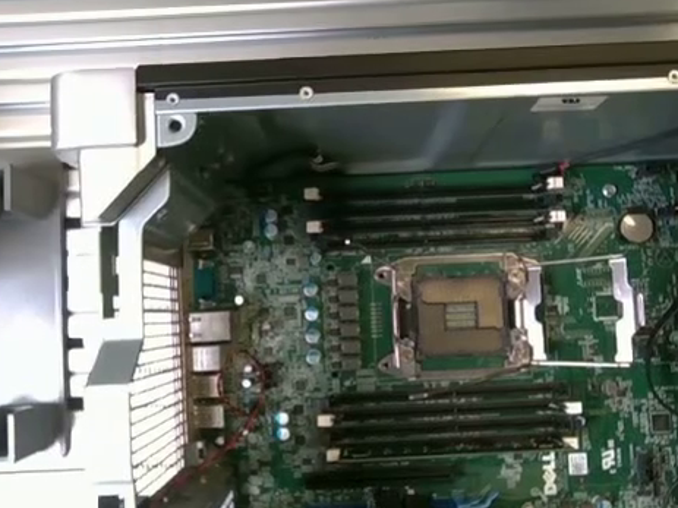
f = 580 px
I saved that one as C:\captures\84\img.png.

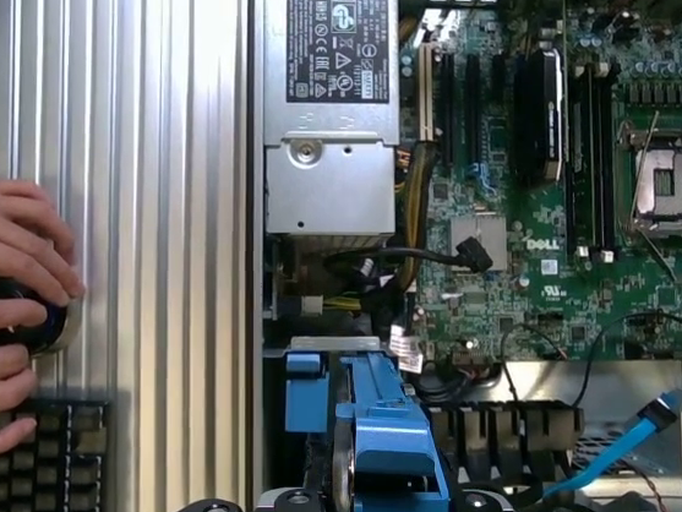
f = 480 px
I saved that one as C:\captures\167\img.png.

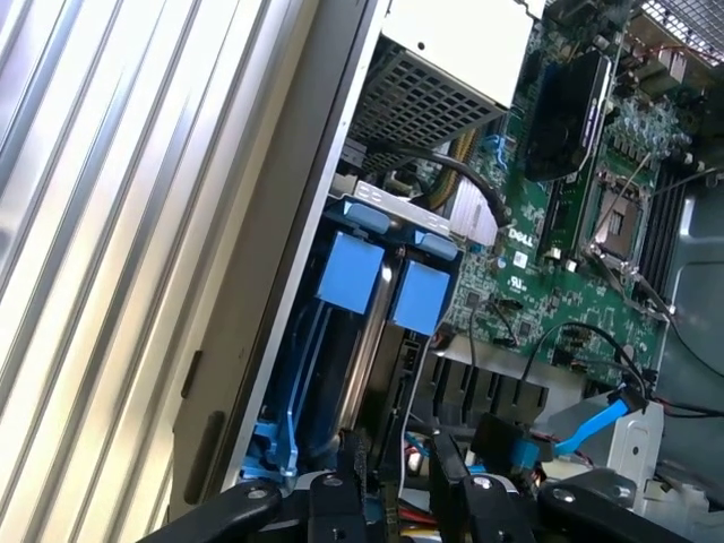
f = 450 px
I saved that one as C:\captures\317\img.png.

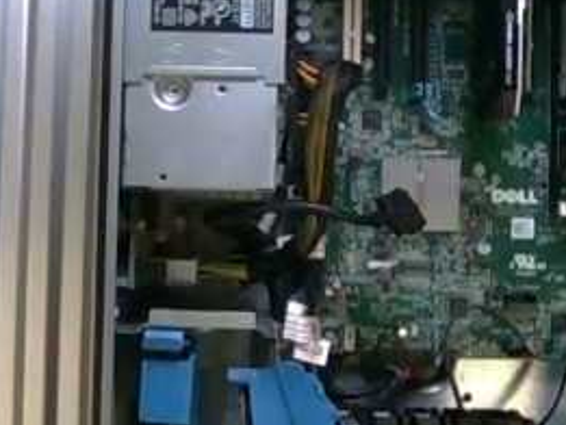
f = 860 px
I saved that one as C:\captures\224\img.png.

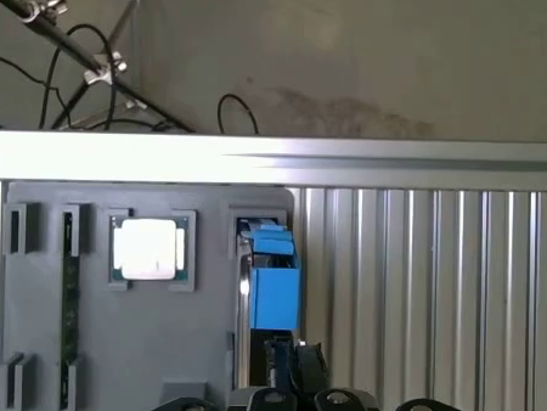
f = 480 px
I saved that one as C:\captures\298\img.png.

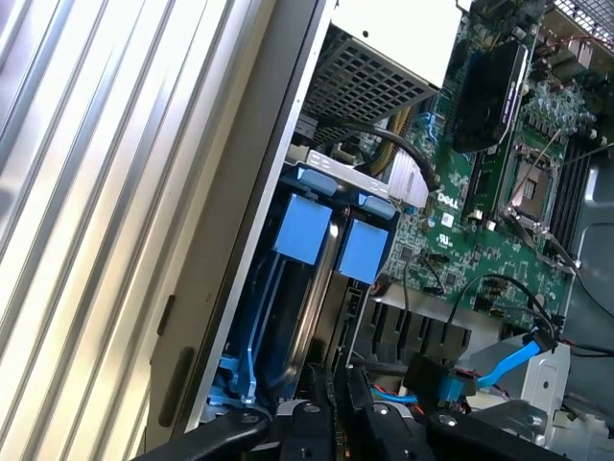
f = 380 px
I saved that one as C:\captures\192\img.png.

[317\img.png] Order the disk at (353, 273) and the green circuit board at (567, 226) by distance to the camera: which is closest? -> the disk
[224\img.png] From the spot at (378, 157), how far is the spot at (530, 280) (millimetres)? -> 113 mm
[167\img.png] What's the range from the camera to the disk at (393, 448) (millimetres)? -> 101 mm
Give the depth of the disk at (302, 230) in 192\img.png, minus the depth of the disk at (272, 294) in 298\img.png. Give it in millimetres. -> -38 mm
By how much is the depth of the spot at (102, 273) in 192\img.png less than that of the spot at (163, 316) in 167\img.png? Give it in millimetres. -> 118 mm
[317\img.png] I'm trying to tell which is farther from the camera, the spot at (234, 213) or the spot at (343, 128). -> the spot at (234, 213)
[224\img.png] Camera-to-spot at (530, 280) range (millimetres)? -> 504 mm
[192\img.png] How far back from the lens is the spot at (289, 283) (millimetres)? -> 186 mm
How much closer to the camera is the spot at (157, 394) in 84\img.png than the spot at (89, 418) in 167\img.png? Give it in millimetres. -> 104 mm
